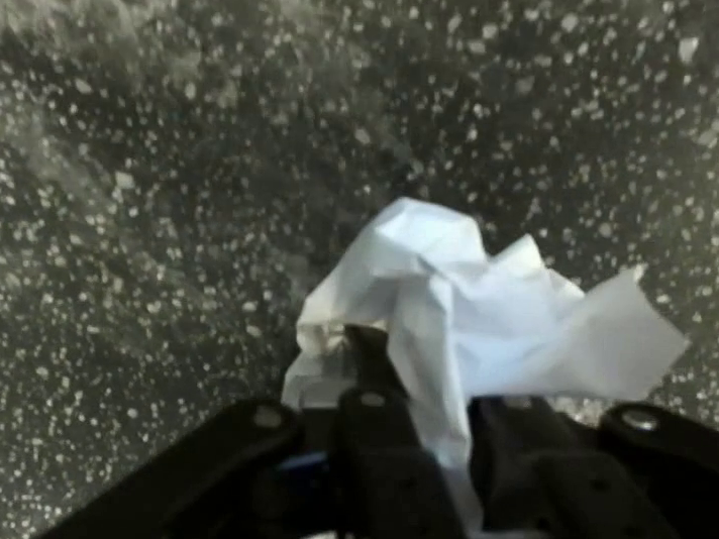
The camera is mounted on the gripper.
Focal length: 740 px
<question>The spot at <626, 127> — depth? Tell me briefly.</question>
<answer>0.16 metres from the camera.</answer>
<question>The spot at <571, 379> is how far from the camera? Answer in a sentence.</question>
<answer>The camera is 0.15 metres from the spot at <571, 379>.</answer>
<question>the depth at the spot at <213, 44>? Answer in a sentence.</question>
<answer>The depth is 0.16 metres.</answer>
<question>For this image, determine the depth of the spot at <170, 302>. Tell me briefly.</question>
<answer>0.18 metres, roughly.</answer>
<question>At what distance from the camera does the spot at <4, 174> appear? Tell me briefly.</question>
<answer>Roughly 0.17 metres.</answer>
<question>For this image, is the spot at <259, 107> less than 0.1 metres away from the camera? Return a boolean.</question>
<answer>False</answer>
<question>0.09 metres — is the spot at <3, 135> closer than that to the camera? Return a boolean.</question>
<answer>False</answer>
